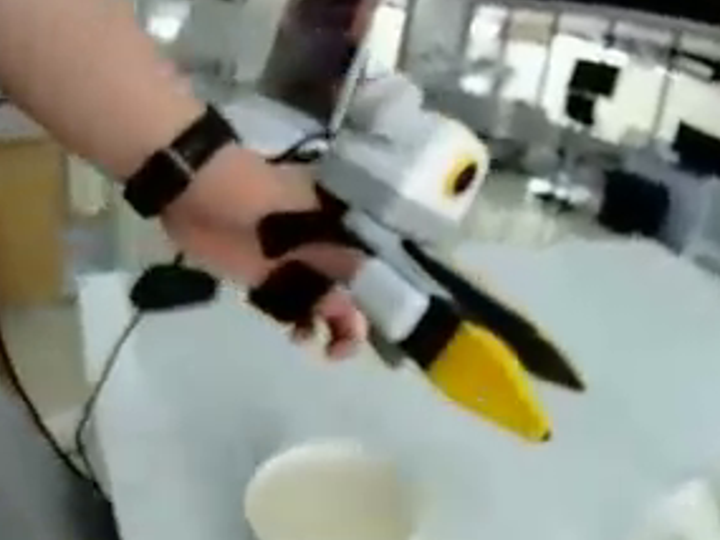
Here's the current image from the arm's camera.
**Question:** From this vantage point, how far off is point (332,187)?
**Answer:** 0.268 metres

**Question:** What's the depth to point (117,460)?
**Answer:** 0.331 metres

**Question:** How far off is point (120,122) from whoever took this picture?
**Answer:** 0.239 metres

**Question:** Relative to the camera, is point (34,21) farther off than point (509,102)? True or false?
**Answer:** False

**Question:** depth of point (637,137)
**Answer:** 5.018 metres

